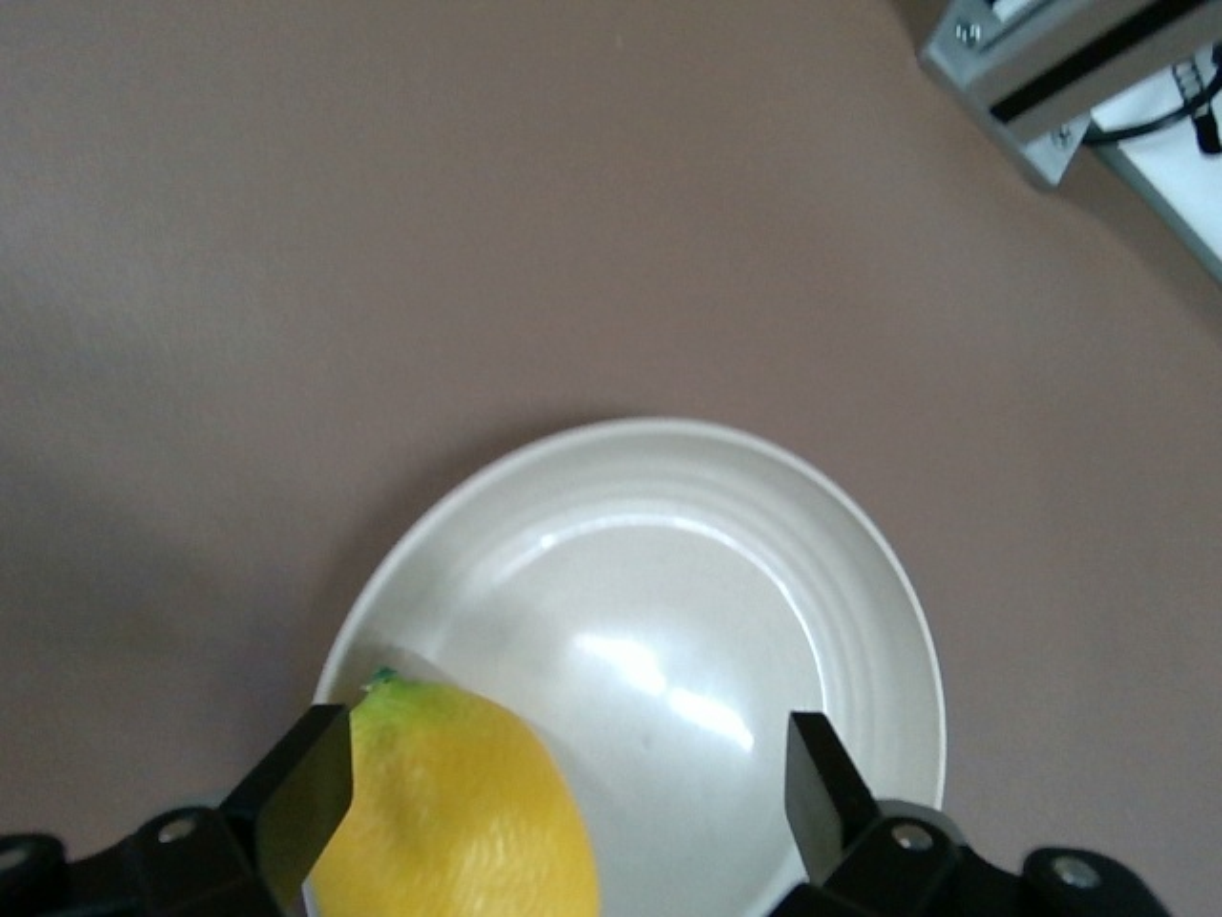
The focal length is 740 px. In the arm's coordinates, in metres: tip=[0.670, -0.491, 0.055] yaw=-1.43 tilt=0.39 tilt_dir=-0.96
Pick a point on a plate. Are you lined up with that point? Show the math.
Plate: pixel (669, 554)
Going straight down, the gripper lands at: (520, 699)
Gap right in the picture ≈ 0.048 m
Gap up in the picture ≈ 0.041 m
Picture right, in the arm's axes = (cos(yaw), sin(yaw)) = (cos(-1.43), sin(-1.43)) = (0.140, -0.990)
Picture up, in the arm's axes = (-sin(yaw), cos(yaw)) = (0.990, 0.140)
Move = gap right × picture right + gap up × picture up = 0.048 × (0.140, -0.990) + 0.041 × (0.990, 0.140) = (0.047, -0.042) m
Goal = tip + move = (0.670, -0.491) + (0.047, -0.042) = (0.717, -0.533) m
Distance to move = √(0.047² + (-0.042)²) = 0.063 m
Lined up (within 0.02 m)? 0.063 ≥ 0.02, so no
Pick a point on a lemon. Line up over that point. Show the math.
Lemon: pixel (449, 805)
Going straight down, the gripper lands at: (520, 699)
Gap right in the picture ≈ -0.026 m
Gap up in the picture ≈ -0.010 m
Picture right, in the arm's axes = (cos(yaw), sin(yaw)) = (cos(-1.43), sin(-1.43)) = (0.140, -0.990)
Picture up, in the arm's axes = (-sin(yaw), cos(yaw)) = (0.990, 0.140)
Move = gap right × picture right + gap up × picture up = -0.026 × (0.140, -0.990) + (-0.010) × (0.990, 0.140) = (-0.014, 0.024) m
Goal = tip + move = (0.670, -0.491) + (-0.014, 0.024) = (0.656, -0.467) m
Distance to move = √((-0.014)² + 0.024²) = 0.028 m
Lined up already (within 0.02 m)? 0.028 ≥ 0.02, so no
